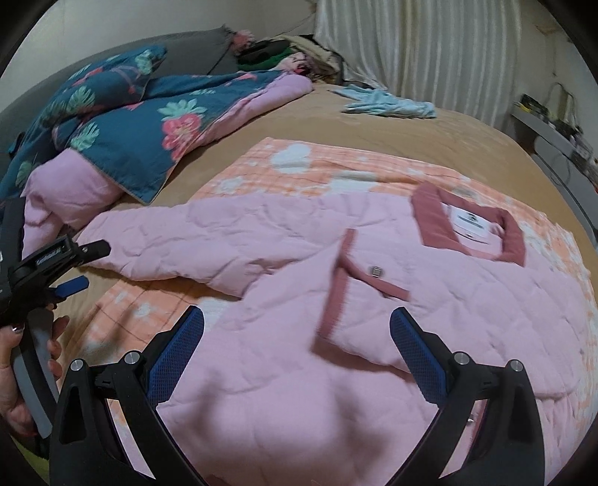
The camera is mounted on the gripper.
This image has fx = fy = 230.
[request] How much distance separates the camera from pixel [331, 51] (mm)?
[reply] 1679
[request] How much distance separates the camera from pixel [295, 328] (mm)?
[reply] 207
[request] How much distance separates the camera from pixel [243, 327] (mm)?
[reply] 207
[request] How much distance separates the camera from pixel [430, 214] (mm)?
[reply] 304
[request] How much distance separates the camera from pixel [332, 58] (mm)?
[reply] 1582
